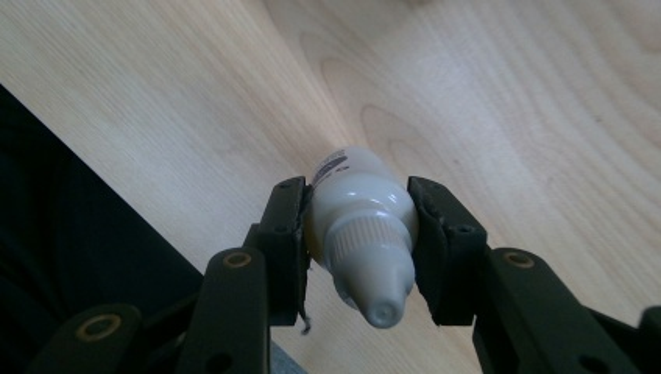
Query: At what distance from the camera does the small white dropper bottle appear? It may not be in the frame, in which case answer 'absent'.
Result: 86 mm
Query: From the viewpoint of this shot, is the wooden table at x=507, y=102 under 390 mm away? It may not be in the frame, in which case answer 'absent'.
Result: yes
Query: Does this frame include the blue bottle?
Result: no
